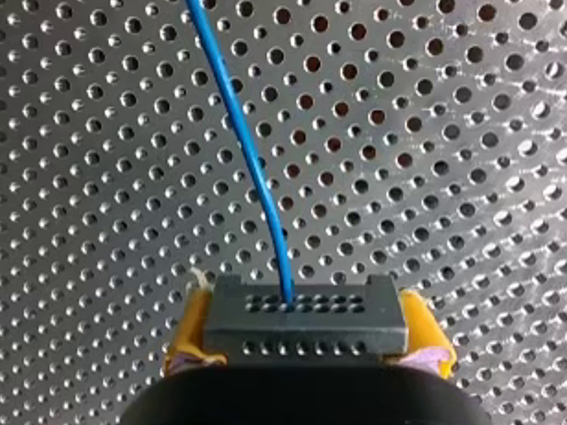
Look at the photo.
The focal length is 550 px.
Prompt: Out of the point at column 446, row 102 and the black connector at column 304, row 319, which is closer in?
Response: the black connector at column 304, row 319

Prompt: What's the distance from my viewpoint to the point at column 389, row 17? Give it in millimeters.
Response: approx. 284 mm

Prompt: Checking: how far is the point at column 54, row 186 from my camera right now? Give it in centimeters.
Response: approx. 35 cm

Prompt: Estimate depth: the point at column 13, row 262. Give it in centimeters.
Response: approx. 38 cm

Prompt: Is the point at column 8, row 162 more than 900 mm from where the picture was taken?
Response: no

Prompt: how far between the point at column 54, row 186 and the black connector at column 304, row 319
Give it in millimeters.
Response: approx. 285 mm

